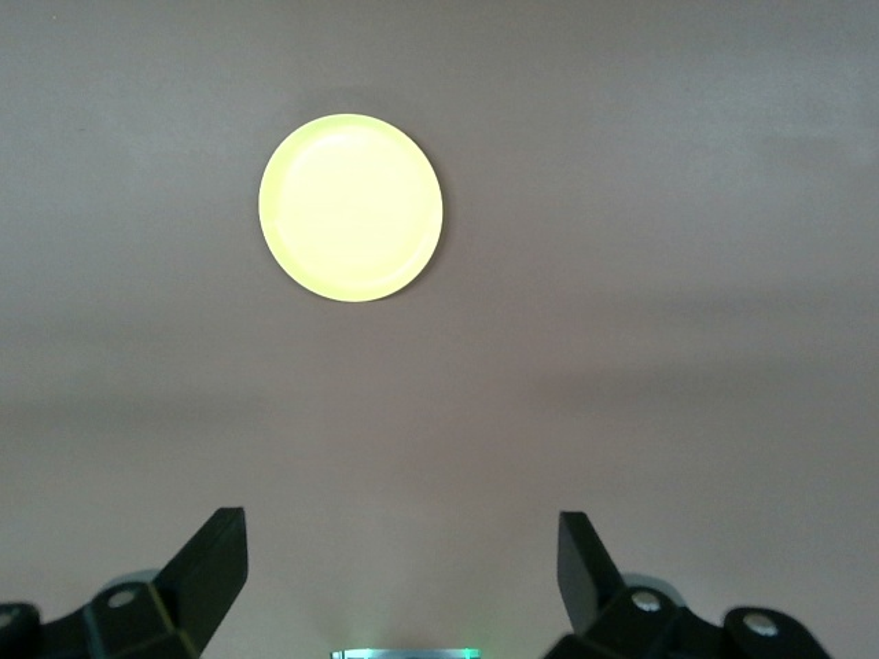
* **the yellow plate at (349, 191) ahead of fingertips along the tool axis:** 0.400 m
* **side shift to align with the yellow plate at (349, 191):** 0.081 m to the left
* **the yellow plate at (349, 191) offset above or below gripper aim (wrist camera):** 0.158 m up
